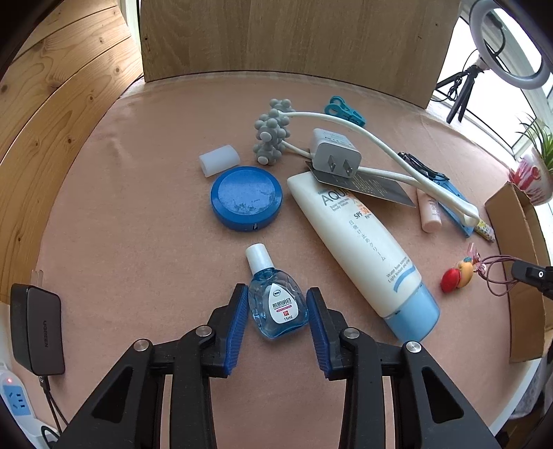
If I'm looking through this camera, how far away is the teal clip?
8.1 inches
Can you tell how far the small blue eye-drop bottle is from the camera?
4.4 inches
Does a 1 inch opening suffice to grasp the blue round compact across its width?
No
what's the real distance the white charger plug located at column 335, row 152 to the blue round compact located at column 246, row 198
2.9 inches
Say which is nearer to the lens: the white sunscreen tube or the white charger plug.
The white sunscreen tube
